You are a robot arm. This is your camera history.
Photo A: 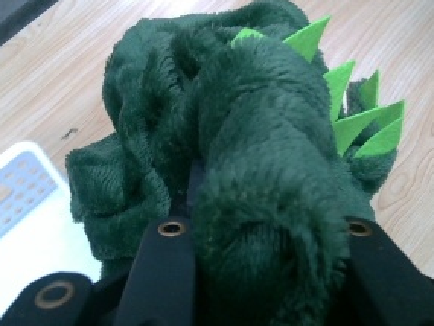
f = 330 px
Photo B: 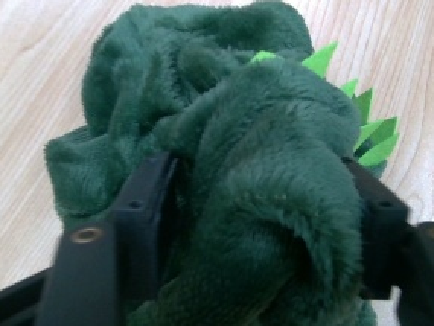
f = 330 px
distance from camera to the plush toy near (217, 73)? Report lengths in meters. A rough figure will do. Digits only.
0.10
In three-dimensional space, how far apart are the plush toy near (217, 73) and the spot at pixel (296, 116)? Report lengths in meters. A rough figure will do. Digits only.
0.03
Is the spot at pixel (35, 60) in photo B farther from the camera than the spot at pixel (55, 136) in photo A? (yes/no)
No
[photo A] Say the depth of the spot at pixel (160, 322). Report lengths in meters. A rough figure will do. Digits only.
0.05
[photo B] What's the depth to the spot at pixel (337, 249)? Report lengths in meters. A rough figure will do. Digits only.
0.07
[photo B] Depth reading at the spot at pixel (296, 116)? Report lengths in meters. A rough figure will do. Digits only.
0.08
